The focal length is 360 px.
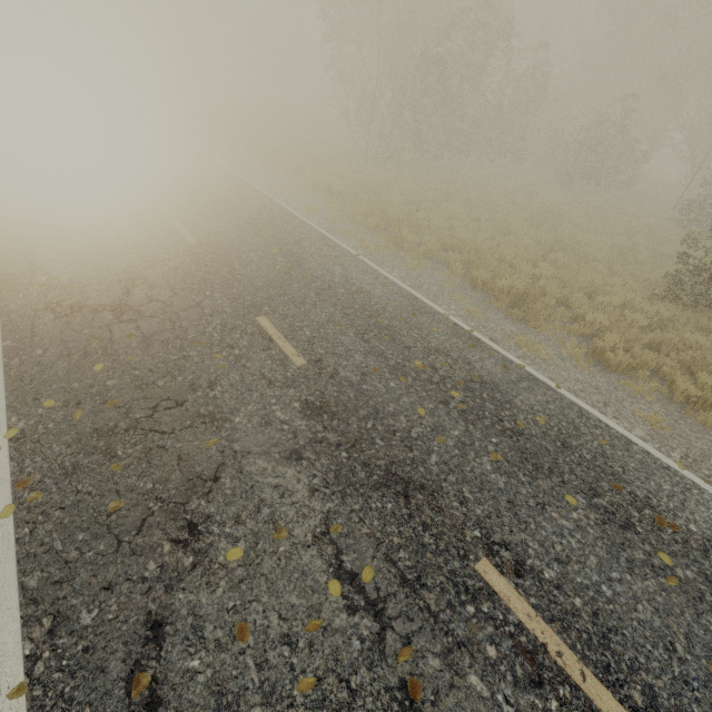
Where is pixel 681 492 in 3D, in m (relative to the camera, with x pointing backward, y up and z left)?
(-4.77, -1.82, -4.36)

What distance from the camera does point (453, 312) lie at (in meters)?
8.04

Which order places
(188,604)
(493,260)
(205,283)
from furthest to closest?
(493,260), (205,283), (188,604)

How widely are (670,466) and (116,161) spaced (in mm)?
17276

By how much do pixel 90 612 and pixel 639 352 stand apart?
30.8ft

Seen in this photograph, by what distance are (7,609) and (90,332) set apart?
3.88 m

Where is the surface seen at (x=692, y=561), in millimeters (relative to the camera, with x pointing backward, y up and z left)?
(-3980, -2295, -3763)

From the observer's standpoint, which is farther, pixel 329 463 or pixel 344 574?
pixel 329 463

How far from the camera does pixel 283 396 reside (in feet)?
16.5

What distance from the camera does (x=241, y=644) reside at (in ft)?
9.59

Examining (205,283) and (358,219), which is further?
(358,219)

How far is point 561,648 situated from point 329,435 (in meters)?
3.03

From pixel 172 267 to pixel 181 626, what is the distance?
6.51 m

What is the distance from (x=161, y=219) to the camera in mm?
9242

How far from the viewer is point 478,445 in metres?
4.82

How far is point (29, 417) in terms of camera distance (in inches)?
172

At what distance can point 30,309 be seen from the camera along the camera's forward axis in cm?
593

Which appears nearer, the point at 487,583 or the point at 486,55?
the point at 487,583

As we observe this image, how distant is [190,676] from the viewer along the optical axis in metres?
2.75

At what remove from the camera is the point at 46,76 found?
90.5 ft

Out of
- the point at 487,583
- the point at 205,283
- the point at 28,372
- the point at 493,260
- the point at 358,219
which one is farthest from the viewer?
the point at 358,219
